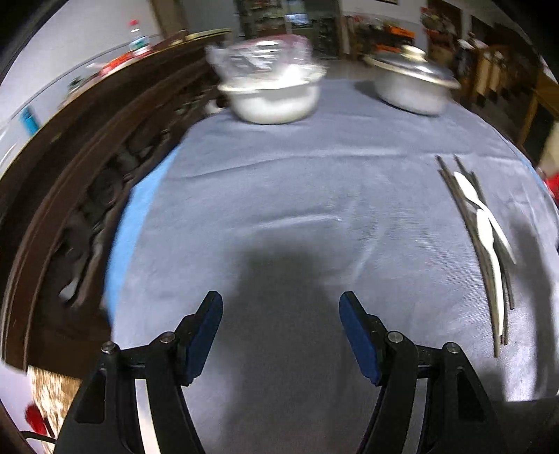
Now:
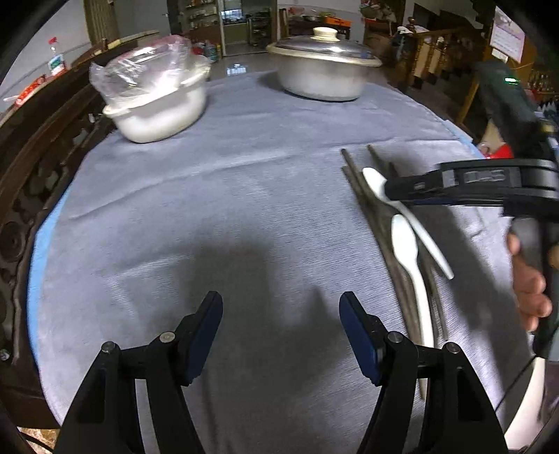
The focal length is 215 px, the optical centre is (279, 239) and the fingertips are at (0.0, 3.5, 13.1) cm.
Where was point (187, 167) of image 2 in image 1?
[314, 149]
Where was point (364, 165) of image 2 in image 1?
[454, 171]
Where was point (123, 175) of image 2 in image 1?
[244, 147]
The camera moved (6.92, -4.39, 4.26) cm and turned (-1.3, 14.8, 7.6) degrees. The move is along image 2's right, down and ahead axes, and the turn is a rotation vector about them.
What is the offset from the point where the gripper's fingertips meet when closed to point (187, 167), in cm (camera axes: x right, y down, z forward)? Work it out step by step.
Match in image 1: (314, 149)
Lens distortion: too large to triangulate
Estimated depth ≈ 22.8 cm
Right of the camera ≈ -10.8 cm
Down from the camera ≈ -8.6 cm
Offset = (right, down, depth) - fingertips = (-10.8, -8.6, 22.8) - (0.0, 3.5, 13.1) = (-10.8, -12.1, 9.7) cm
Between the fingers? no
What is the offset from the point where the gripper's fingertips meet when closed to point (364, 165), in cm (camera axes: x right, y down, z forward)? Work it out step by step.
Match in image 1: (454, 171)
Lens distortion: too large to triangulate
Estimated depth ≈ 23.0 cm
Right of the camera ≈ 10.2 cm
Down from the camera ≈ -8.9 cm
Offset = (right, down, depth) - fingertips = (10.2, -8.9, 23.0) - (0.0, 3.5, 13.1) = (10.2, -12.4, 9.9) cm
Between the fingers? no
